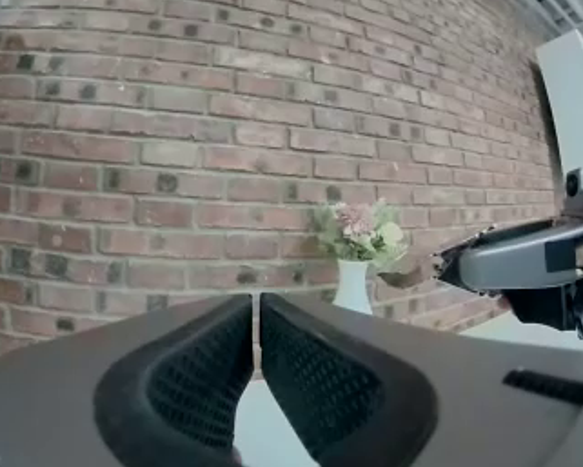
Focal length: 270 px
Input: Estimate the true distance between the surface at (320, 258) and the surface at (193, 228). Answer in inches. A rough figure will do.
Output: Around 11 in, point to point.
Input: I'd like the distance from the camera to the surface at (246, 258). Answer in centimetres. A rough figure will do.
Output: I'd say 57 cm.
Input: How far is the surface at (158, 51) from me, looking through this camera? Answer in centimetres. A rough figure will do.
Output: That's 46 cm.
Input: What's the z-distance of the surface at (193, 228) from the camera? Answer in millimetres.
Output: It's about 526 mm away.
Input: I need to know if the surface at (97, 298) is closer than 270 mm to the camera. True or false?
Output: false
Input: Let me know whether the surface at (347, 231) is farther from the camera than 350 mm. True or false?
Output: true
